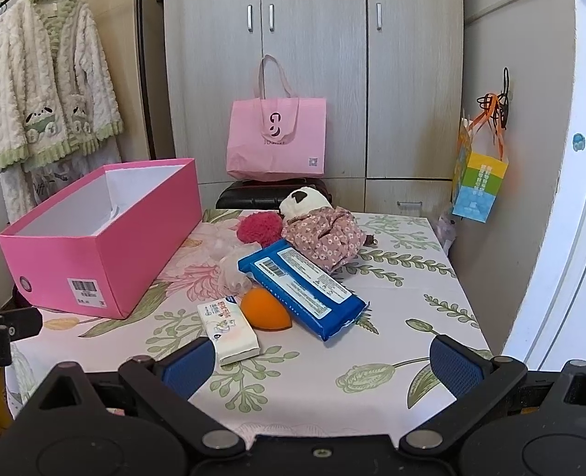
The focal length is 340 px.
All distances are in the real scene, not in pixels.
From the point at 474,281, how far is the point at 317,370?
2.890ft

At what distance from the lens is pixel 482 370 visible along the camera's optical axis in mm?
86

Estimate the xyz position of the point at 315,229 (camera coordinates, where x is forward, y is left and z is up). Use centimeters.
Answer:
(39.5, -2.6, 1.0)

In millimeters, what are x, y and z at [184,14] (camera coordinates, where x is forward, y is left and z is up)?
(985, 391, 783)

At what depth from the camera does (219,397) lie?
0.272m

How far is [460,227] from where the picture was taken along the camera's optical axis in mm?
1143

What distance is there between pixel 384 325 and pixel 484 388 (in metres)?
0.290

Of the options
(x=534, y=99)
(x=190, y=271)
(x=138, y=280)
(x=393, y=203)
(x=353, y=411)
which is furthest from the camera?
(x=393, y=203)

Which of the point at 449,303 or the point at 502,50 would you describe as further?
the point at 502,50

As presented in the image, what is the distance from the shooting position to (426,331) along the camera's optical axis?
332mm

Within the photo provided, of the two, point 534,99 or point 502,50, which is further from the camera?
point 502,50

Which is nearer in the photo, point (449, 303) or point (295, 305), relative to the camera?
point (295, 305)

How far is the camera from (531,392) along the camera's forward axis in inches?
2.60

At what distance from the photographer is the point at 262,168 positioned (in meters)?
1.074

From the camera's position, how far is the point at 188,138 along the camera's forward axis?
3.928 feet

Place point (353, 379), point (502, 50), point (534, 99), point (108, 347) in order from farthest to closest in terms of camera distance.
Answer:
point (502, 50)
point (534, 99)
point (108, 347)
point (353, 379)

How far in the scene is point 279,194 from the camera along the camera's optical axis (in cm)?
107.3

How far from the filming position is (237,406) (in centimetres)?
26.3

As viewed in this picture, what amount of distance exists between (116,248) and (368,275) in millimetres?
306

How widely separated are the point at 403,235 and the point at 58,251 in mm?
483

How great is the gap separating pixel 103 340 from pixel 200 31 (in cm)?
107.8

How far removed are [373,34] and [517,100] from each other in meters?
0.537

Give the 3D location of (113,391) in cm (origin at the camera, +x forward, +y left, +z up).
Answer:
(7.5, 4.8, -3.9)
